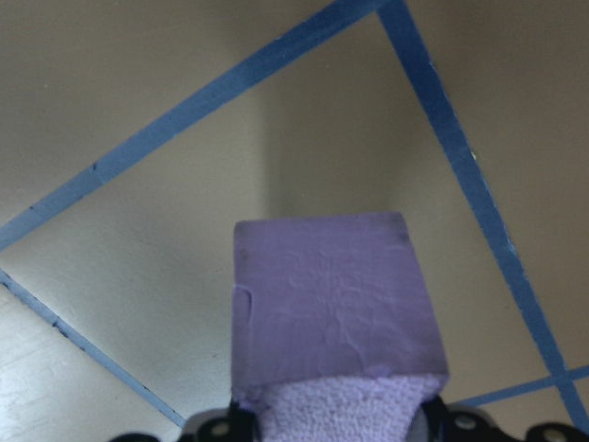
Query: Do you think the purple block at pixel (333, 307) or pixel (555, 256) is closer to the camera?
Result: Of the two, the purple block at pixel (333, 307) and pixel (555, 256), the one nearest the camera is the purple block at pixel (333, 307).
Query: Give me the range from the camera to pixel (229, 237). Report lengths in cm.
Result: The distance from the camera to pixel (229, 237) is 21.6 centimetres.
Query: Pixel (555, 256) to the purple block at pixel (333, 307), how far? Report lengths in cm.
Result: As the crow flies, pixel (555, 256) to the purple block at pixel (333, 307) is 13.7 centimetres.
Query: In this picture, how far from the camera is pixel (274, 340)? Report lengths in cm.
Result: From the viewpoint of this photo, pixel (274, 340) is 12.5 centimetres away.
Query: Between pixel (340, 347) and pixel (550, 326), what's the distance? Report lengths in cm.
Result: As the crow flies, pixel (340, 347) to pixel (550, 326) is 16.8 centimetres.
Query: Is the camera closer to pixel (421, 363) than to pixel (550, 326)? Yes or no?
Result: yes
